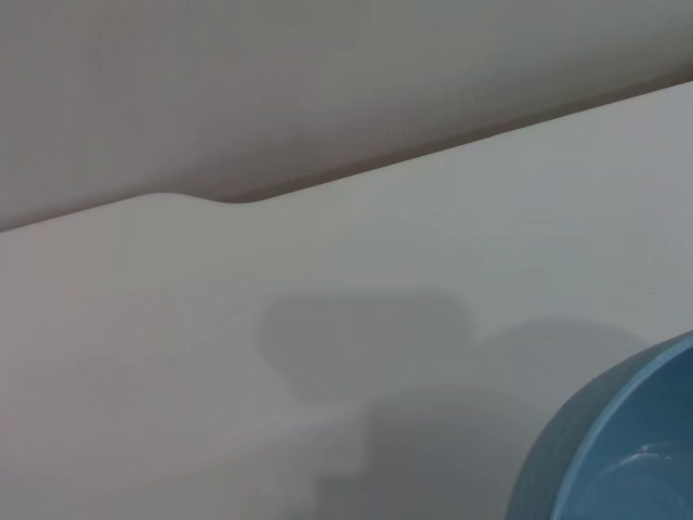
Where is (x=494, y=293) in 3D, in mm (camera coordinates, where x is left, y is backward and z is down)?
(-81, -344, 16)

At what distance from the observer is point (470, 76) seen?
0.41 metres

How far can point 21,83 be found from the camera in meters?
0.31

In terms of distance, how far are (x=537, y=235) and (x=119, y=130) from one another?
0.23 metres

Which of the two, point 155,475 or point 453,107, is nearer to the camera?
point 155,475

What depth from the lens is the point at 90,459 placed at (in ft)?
1.02

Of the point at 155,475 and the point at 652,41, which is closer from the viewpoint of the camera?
the point at 155,475

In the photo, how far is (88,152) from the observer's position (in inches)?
14.06

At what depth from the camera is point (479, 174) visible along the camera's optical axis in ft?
1.26

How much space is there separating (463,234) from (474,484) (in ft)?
0.43

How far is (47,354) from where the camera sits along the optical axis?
342mm

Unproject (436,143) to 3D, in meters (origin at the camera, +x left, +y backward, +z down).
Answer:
(-0.067, -0.456, -0.083)

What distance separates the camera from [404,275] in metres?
0.35

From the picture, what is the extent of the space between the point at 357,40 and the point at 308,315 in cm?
15.0

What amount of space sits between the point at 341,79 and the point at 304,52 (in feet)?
0.11

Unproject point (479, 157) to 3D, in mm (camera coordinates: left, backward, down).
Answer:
(-82, -389, -62)

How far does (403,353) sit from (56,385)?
0.570ft

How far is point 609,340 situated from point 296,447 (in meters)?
0.16

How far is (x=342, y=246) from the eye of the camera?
0.36m

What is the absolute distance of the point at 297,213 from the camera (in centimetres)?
37.4
